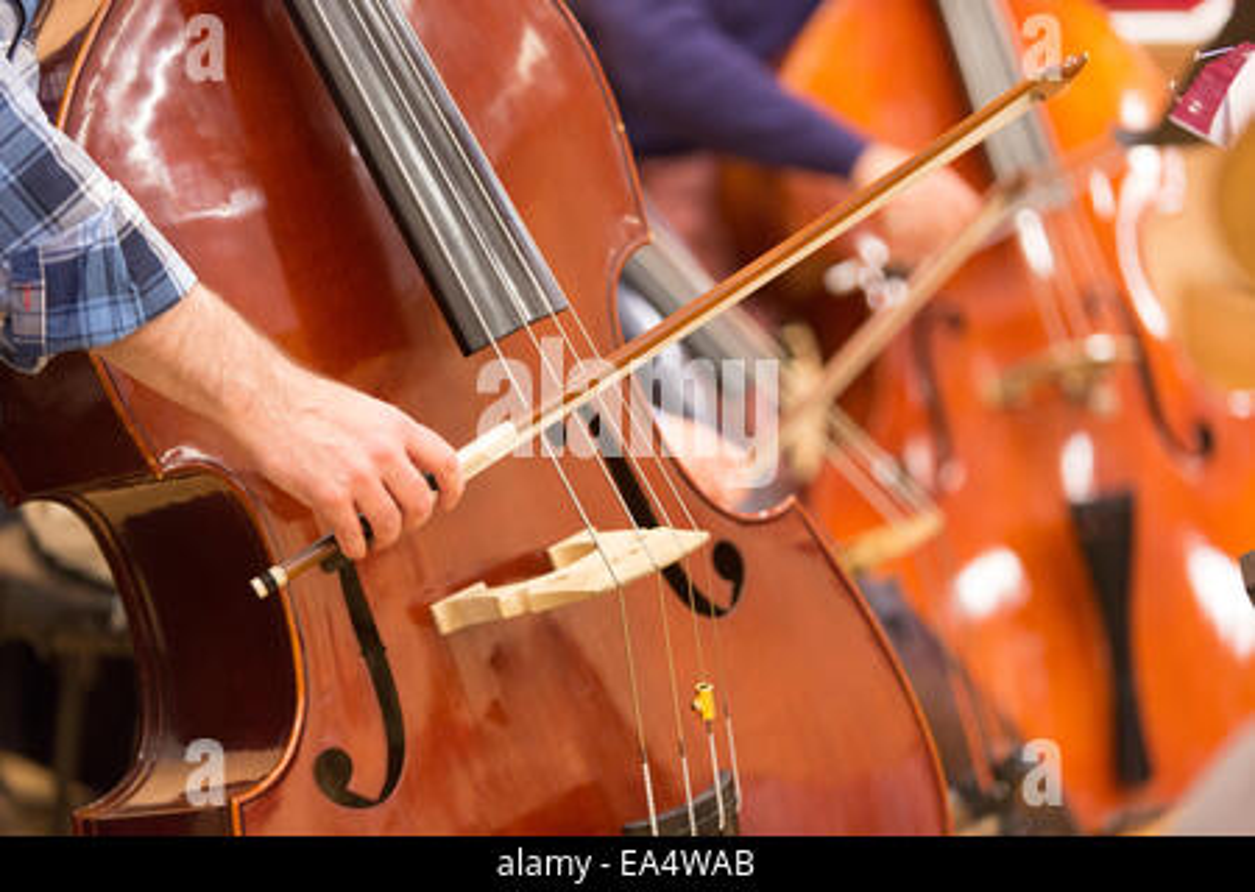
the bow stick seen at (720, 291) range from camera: 4.7 feet
